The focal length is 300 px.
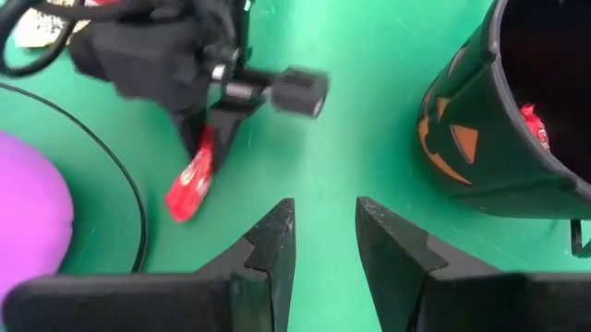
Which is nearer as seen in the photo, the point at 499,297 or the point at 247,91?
the point at 499,297

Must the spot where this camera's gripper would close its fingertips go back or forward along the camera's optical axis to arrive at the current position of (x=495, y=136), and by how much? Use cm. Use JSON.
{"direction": "forward", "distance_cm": 7.0}

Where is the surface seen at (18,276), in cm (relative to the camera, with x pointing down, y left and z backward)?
(6.9, 16.9, -18.3)

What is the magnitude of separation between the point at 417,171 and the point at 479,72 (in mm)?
130

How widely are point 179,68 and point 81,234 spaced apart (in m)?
0.18

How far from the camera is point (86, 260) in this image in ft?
0.80

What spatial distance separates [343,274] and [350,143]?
0.12m

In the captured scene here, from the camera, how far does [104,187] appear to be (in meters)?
0.26

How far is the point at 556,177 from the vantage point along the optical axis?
16.0cm

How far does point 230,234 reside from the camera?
26.2cm

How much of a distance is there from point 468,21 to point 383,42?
11.3 cm

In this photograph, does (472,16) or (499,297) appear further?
(472,16)

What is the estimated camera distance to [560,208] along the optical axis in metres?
0.18

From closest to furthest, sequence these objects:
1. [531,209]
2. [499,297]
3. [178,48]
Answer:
[499,297], [178,48], [531,209]

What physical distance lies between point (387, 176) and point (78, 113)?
11.59 inches

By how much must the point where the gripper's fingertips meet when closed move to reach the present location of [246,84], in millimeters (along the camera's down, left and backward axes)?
(-77, 45, -108)

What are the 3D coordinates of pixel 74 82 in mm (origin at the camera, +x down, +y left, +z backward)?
(-78, 208, -281)

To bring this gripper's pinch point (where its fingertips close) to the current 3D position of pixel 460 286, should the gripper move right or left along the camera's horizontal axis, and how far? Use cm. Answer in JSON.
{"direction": "right", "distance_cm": 1.8}

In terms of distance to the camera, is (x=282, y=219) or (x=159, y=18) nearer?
(x=282, y=219)

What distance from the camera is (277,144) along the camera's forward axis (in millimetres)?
287

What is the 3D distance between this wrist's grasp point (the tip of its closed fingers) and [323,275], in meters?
0.17

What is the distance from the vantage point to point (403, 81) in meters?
0.32

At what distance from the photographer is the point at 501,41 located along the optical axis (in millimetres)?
252

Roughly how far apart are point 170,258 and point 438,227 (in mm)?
243

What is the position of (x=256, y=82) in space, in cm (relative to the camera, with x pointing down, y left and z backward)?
(-6.0, 2.8, -21.8)

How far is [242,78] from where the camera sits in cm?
21.8

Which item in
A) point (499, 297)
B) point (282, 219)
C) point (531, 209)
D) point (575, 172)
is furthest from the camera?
point (575, 172)
